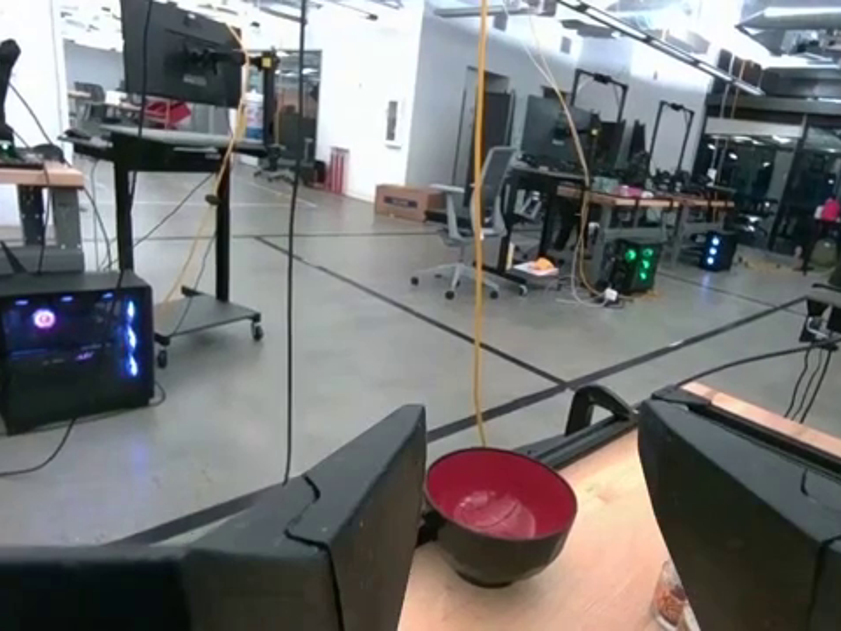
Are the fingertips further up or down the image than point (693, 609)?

In the image, the fingertips appear further up.

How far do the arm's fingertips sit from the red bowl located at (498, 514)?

My estimate: 0.344 metres.

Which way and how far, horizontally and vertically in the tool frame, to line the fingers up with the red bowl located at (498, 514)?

Move 0.006 metres right and 0.229 metres down.

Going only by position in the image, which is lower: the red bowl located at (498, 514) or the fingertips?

In the image, the red bowl located at (498, 514) appears lower than the fingertips.

